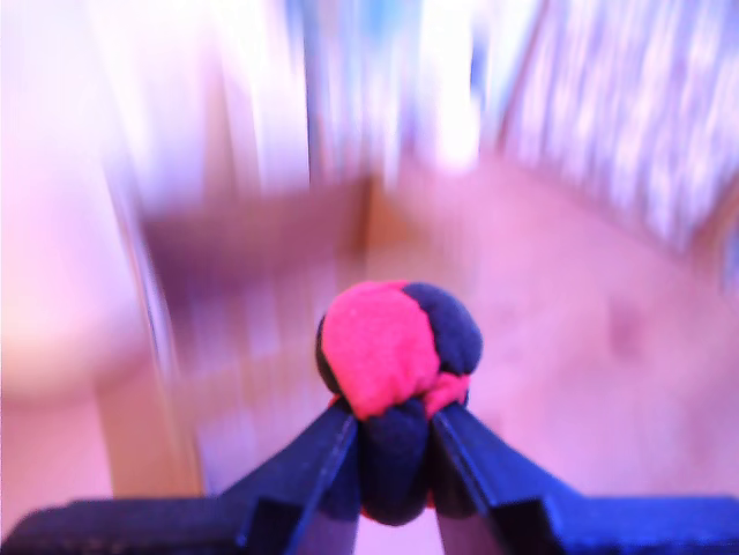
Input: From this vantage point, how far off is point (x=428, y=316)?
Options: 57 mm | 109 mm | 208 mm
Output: 109 mm
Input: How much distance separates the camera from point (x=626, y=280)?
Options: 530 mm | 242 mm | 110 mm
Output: 530 mm
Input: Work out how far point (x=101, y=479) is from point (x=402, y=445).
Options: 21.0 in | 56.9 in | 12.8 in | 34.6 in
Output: 12.8 in
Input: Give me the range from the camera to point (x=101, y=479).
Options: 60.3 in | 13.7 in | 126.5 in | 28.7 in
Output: 13.7 in
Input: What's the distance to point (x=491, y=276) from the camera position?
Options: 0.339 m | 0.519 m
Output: 0.519 m
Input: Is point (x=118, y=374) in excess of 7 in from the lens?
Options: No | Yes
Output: Yes
